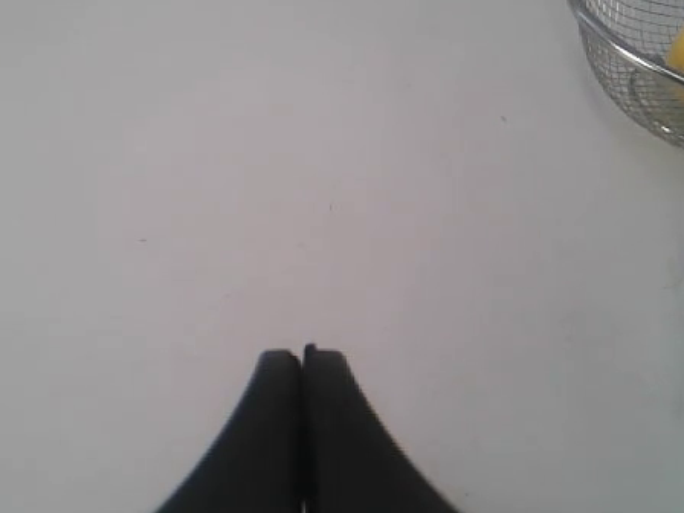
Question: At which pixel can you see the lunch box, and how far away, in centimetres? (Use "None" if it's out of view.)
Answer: None

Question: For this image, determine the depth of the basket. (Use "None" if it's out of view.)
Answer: About 36.0 cm

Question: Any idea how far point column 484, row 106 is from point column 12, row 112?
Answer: About 25.2 cm

